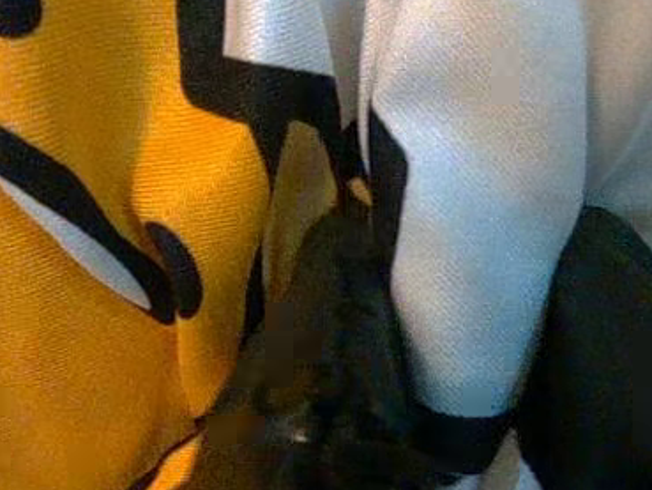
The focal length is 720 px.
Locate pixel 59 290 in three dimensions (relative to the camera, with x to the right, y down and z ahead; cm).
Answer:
(-3.4, 0.6, 9.6)

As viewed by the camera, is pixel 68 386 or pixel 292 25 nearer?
pixel 292 25

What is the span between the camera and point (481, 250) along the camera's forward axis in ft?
0.217

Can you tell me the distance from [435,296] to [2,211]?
5.4cm

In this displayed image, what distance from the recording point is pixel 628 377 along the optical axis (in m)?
0.059

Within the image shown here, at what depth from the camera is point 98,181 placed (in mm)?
87

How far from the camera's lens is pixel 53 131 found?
8.1 cm

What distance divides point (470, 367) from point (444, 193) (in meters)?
0.017

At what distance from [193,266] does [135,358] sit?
2.3 centimetres

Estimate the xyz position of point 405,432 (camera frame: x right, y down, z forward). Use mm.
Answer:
(7, 16, 63)

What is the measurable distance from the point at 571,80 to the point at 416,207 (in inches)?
0.77

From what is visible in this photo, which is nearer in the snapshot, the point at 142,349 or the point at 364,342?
the point at 364,342

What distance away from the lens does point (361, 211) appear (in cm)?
8.4

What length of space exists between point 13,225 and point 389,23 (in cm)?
5.2

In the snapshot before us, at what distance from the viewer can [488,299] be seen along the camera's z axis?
67 mm

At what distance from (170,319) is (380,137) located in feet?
0.145

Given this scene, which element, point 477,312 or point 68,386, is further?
point 68,386

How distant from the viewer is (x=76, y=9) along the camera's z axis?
0.076m

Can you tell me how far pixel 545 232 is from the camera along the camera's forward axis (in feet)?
0.220

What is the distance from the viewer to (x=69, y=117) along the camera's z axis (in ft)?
0.267

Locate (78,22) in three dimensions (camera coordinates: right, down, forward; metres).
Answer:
(-0.026, -0.024, 0.077)
